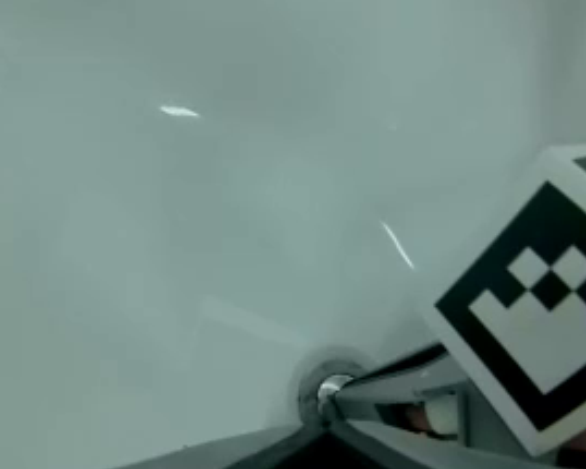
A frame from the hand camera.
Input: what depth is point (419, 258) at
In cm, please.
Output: 27.9 centimeters.
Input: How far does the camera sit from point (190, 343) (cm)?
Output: 23.7 centimeters.
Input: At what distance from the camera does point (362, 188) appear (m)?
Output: 0.286 meters.
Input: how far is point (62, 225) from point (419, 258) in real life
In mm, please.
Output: 294 millimeters.
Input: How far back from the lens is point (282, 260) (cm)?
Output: 26.7 centimeters.
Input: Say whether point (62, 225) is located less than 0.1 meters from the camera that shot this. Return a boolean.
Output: False
